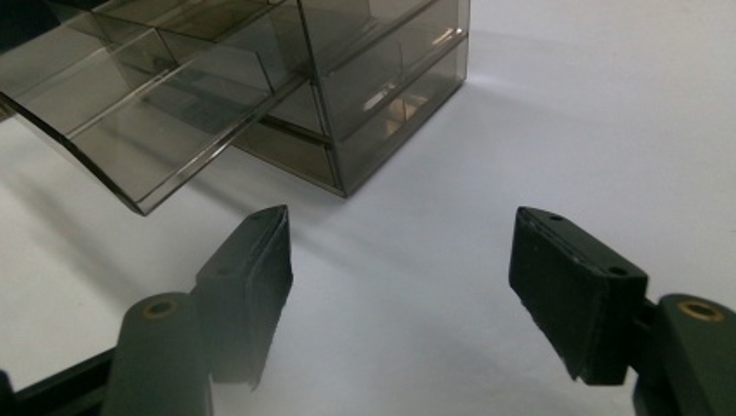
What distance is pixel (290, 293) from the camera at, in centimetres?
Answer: 16.7 cm
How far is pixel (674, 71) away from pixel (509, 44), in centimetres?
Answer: 10.7 cm
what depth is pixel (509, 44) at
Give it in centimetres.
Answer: 28.7 cm
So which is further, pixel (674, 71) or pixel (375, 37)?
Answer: pixel (674, 71)
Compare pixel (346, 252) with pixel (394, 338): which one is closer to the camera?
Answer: pixel (394, 338)
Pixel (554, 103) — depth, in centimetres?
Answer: 23.0 cm
